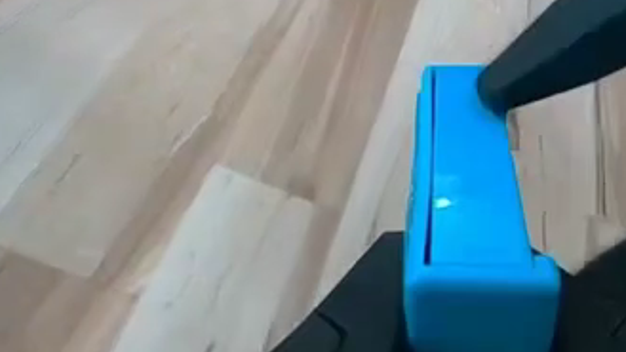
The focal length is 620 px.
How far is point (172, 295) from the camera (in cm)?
16.8
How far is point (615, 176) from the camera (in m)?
0.257
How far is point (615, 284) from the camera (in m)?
0.109
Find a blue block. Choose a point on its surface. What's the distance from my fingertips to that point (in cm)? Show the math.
Where the fingertips would meet: at (447, 273), depth: about 11.0 cm
Blue block: at (474, 295), depth: about 6.9 cm
Ahead = object depth - fingertip depth = 6.9 - 11.0 = -4.1 cm
Right of the fingertips: about -0.1 cm
Down from the fingertips: about -0.5 cm
Straight-line distance = sqrt(ahead^2 + right^2 + down^2) = sqrt((-4.1)^2 + (-0.1)^2 + (-0.5)^2) = 4.1 cm
